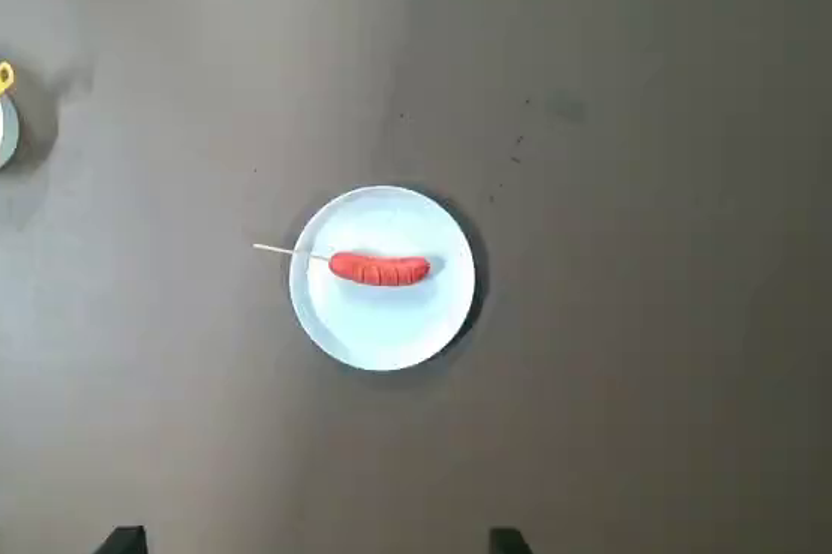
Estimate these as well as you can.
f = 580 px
<question>What's the minimum gripper opening that fits around the plate seen at [374, 328]?
A: 18.5 centimetres B: 8.9 centimetres C: 4.3 centimetres</question>
<answer>A</answer>
